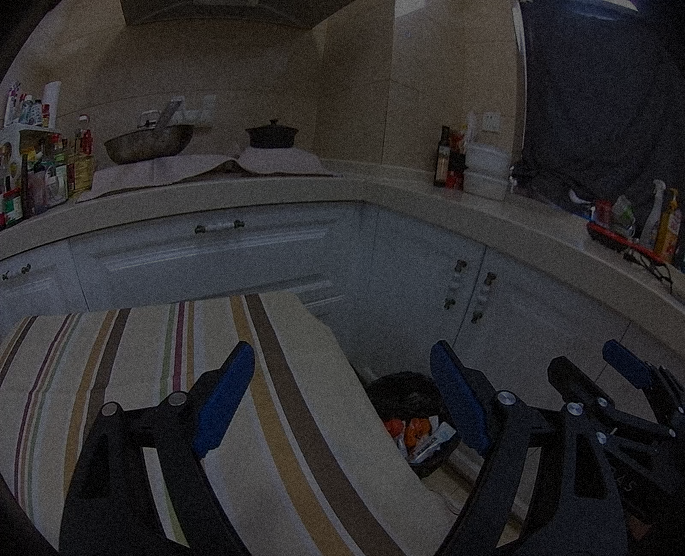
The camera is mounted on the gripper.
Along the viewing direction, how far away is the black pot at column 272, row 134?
about 75 cm
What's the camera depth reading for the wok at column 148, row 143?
about 49 cm
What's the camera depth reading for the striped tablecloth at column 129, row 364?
about 29 cm
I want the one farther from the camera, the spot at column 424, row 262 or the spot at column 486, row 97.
the spot at column 486, row 97
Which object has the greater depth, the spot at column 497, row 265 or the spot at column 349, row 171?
the spot at column 349, row 171
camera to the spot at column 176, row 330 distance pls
about 38 cm
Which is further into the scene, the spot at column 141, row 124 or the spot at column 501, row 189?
the spot at column 501, row 189
